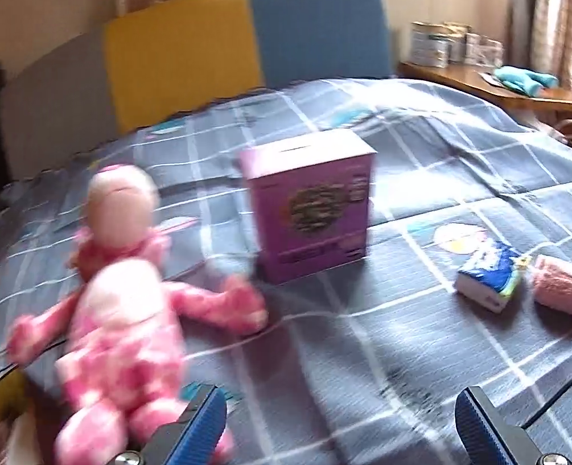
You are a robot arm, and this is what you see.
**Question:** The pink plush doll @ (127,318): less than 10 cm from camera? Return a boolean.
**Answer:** false

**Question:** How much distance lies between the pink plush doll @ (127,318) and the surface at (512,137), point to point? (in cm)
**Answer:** Straight line: 59.5 cm.

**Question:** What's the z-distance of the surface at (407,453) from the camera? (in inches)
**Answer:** The surface at (407,453) sits about 6.8 in away.

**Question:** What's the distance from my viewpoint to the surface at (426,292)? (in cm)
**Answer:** About 29.1 cm.

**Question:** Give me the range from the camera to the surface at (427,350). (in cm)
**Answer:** That's 24.0 cm.

